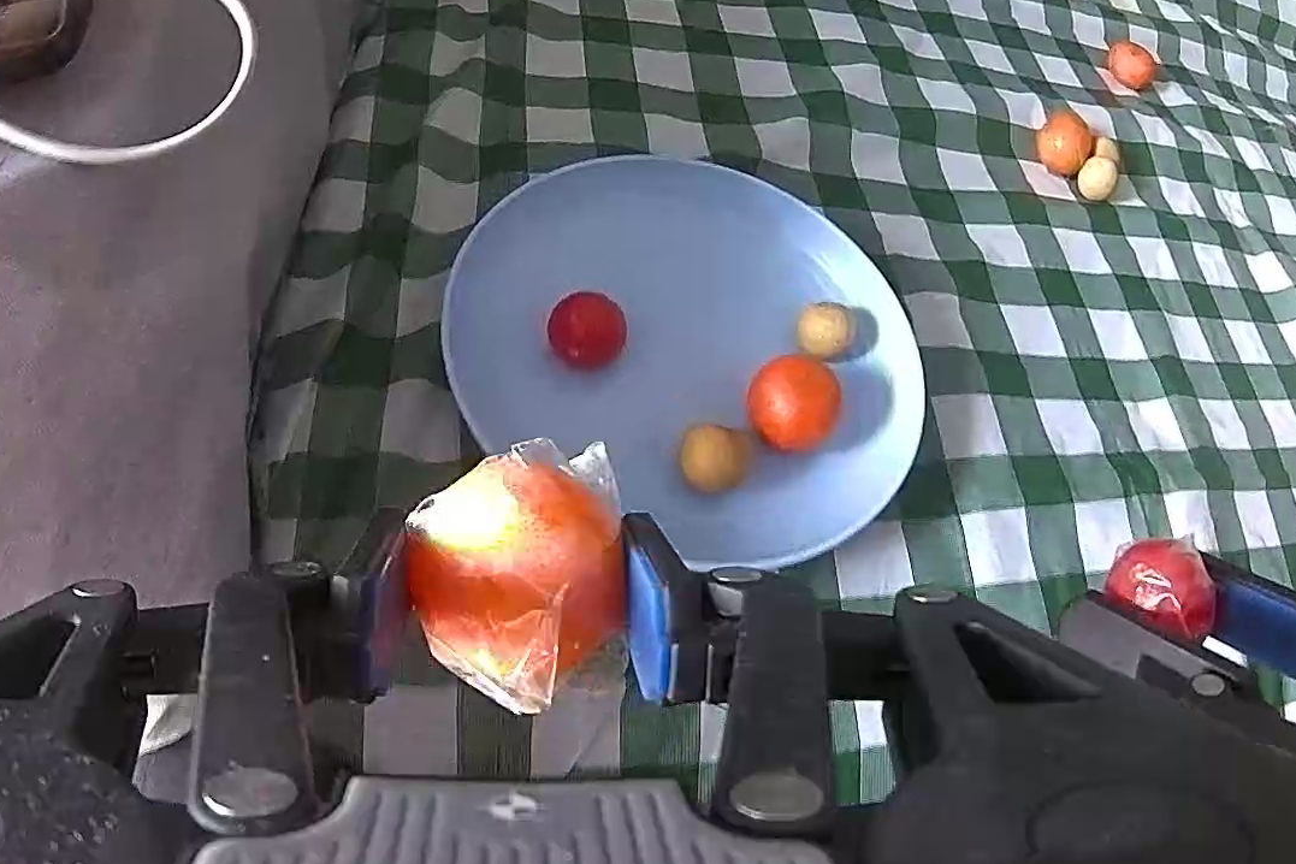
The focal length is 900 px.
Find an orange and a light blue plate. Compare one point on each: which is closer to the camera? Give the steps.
Orange: at (794, 395), depth ≈ 32.6 cm
Light blue plate: at (714, 259), depth ≈ 39.6 cm
Depths: 32.6 < 39.6
Answer: orange
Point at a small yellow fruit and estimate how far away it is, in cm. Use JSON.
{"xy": [714, 455], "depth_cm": 31.9}
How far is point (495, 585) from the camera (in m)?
0.124
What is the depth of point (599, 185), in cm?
39.9
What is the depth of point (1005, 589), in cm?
31.3
